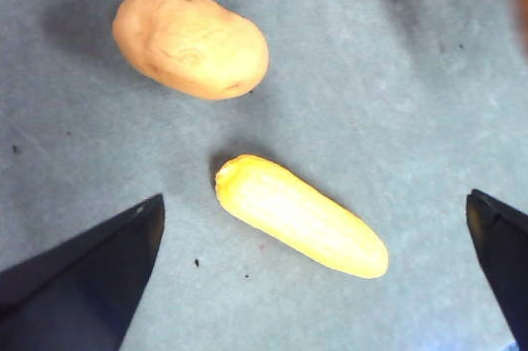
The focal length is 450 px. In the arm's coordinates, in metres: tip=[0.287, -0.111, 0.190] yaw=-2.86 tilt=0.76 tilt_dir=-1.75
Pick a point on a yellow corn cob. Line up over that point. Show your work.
Yellow corn cob: at (258, 191)
Going straight down, the gripper lands at: (209, 236)
Gap right in the image ≈ 0.022 m
Gap up in the image ≈ 0.024 m
Image right, in the arm's axes = (cos(yaw), sin(yaw)) = (cos(-2.86), sin(-2.86)) = (-0.961, -0.278)
Image up, in the arm's axes = (-sin(yaw), cos(yaw)) = (0.278, -0.961)
Move = gap right × image right + gap up × image up = 0.022 × (-0.961, -0.278) + 0.024 × (0.278, -0.961) = (-0.014, -0.029) m
New position = tip + move = (0.287, -0.111) + (-0.014, -0.029) = (0.273, -0.140) m
Distance to move = √((-0.014)² + (-0.029)²) = 0.032 m
Lined up before moving (within 0.02 m)? 0.032 ≥ 0.02, so no
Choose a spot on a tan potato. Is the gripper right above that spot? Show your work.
Tan potato: at (198, 48)
Going straight down, the gripper lands at: (209, 236)
Gap right in the image ≈ -0.023 m
Gap up in the image ≈ 0.103 m
Image right, in the arm's axes = (cos(yaw), sin(yaw)) = (cos(-2.86), sin(-2.86)) = (-0.961, -0.278)
Image up, in the arm's axes = (-sin(yaw), cos(yaw)) = (0.278, -0.961)
Move = gap right × image right + gap up × image up = -0.023 × (-0.961, -0.278) + 0.103 × (0.278, -0.961) = (0.051, -0.093) m
New position = tip + move = (0.287, -0.111) + (0.051, -0.093) = (0.338, -0.204) m
Distance to move = √(0.051² + (-0.093)²) = 0.106 m
Lined up (within 0.02 m)? 0.106 ≥ 0.02, so no
